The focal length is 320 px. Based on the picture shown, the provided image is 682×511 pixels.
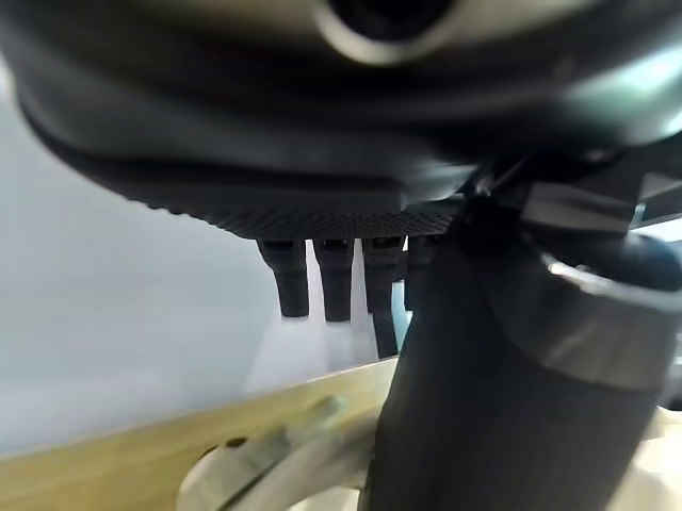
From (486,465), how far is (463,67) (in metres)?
0.067

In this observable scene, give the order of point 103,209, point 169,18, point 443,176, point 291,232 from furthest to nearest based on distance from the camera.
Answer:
1. point 103,209
2. point 291,232
3. point 443,176
4. point 169,18

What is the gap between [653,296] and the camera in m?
0.049

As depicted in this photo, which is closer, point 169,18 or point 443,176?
point 169,18

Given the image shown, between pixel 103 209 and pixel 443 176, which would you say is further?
pixel 103 209

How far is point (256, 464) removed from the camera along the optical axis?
117mm

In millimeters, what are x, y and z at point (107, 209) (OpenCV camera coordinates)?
(-114, -28, 151)

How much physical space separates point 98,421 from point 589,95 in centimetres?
18.4

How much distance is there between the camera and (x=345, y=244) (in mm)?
121

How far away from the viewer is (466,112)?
0.047 m

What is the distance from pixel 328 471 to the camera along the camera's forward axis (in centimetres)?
9.3

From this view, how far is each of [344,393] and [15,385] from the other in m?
0.130

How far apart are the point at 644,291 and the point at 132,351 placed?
0.177 m

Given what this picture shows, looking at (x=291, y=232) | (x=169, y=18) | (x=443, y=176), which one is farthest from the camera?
(x=291, y=232)

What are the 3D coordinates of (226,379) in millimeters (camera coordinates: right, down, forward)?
(-68, 59, 175)

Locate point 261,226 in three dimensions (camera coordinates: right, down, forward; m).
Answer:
(-0.023, -0.011, 0.080)

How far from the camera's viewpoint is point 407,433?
73 mm

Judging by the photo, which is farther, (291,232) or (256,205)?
(291,232)

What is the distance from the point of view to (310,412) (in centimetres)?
15.1

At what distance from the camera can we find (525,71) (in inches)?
1.66

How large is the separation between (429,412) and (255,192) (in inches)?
2.25

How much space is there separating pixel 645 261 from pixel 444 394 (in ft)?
0.136

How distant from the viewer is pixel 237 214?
70 mm
